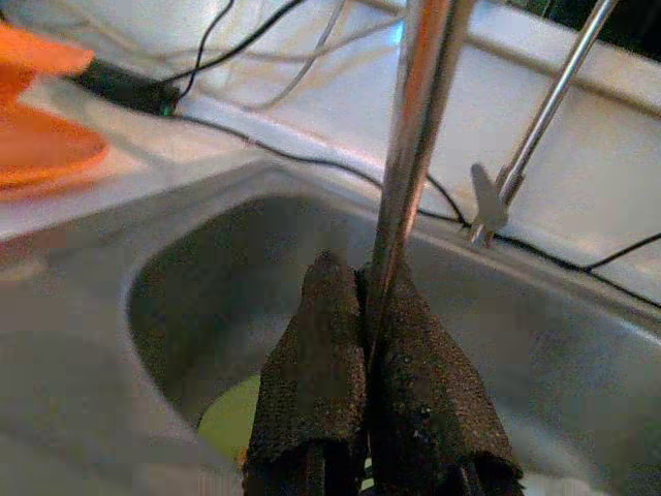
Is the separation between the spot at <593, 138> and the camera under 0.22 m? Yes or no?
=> no
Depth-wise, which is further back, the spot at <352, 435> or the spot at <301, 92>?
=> spot at <301, 92>
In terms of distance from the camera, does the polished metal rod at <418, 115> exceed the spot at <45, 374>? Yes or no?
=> no
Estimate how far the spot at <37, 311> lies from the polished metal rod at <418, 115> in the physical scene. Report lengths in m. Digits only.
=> 0.137
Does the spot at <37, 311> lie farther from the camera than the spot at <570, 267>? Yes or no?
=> no
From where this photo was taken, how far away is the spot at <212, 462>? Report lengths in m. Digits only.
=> 0.105
